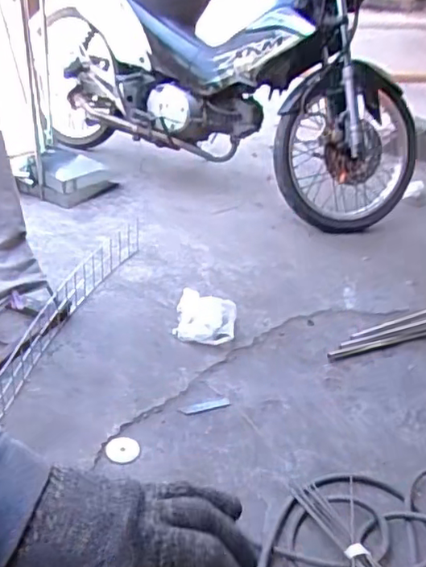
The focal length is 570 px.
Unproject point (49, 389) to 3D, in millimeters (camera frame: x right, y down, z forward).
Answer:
(-386, 252, 1309)

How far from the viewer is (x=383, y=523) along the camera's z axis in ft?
3.442

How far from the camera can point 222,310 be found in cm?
157.3

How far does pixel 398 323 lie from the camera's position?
1658mm

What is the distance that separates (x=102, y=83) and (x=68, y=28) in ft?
0.986

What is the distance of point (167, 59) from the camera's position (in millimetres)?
2247

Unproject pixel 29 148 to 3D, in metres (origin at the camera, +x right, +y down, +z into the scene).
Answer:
(-0.680, -0.486, 2.185)

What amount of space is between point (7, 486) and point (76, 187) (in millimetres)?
1964

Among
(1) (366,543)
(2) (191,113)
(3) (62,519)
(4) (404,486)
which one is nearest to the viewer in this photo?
(3) (62,519)

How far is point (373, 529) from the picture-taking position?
1029 mm

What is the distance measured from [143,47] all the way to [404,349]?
4.843ft

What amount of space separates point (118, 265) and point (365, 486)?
106.2 cm

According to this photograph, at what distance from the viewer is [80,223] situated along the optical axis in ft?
6.630

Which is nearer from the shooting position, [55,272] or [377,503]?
[377,503]

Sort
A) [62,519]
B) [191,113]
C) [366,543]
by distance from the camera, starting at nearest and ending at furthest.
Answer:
[62,519] < [366,543] < [191,113]

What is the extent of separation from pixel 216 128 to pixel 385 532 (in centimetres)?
165.0

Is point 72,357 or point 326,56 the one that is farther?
point 326,56

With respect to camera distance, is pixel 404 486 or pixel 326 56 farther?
pixel 326 56

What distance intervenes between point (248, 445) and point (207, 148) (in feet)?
4.951

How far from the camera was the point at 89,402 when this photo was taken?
1290mm

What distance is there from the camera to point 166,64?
2.268 metres

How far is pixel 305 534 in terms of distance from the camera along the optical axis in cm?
100.4

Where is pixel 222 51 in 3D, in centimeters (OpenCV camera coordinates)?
(3.0, -78.4, 212.5)
